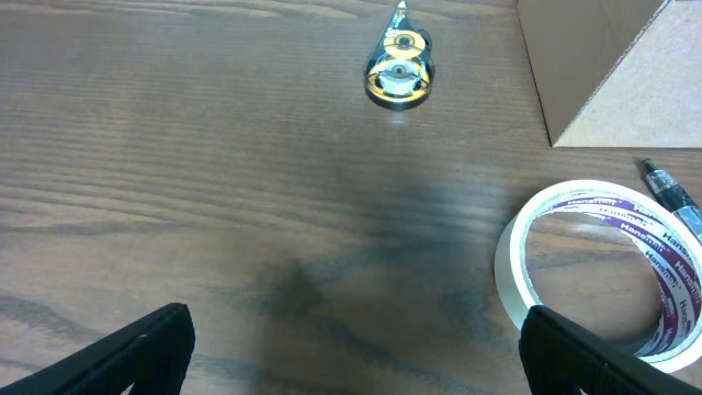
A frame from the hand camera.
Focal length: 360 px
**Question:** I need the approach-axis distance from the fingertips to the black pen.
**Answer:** 10.3 cm

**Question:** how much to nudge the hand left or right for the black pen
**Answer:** right 17.5 cm

